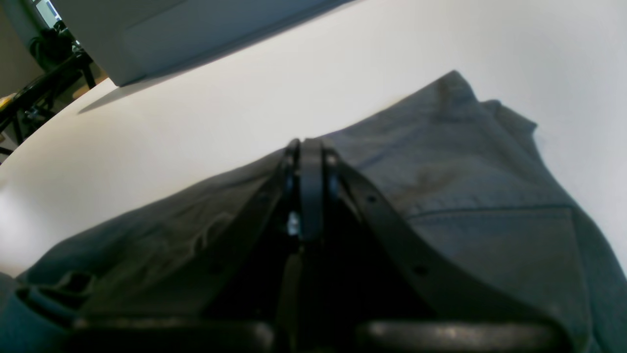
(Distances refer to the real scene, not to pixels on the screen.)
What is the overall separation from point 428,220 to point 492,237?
0.03 metres

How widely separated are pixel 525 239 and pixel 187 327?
151mm

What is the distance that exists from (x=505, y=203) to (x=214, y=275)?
0.15 m

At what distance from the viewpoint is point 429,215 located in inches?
5.70

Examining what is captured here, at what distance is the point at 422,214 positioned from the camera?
0.15 meters

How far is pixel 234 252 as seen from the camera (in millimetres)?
64

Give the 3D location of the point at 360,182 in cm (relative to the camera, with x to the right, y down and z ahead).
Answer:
(1.6, 0.2, 9.3)

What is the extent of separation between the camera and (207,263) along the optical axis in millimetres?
60

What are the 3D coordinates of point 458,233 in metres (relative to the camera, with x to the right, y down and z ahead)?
(0.074, 0.029, 0.137)

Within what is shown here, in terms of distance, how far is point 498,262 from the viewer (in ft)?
0.41

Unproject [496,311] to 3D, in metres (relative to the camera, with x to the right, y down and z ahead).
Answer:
(0.033, 0.024, 0.048)

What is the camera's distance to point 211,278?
56 mm

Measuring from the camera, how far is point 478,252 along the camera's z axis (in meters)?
0.13

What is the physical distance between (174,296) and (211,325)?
0.76 inches

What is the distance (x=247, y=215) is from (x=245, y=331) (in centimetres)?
4.4

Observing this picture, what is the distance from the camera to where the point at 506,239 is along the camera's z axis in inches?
5.16

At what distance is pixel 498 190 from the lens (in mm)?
143

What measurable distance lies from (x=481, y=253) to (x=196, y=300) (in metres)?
0.13
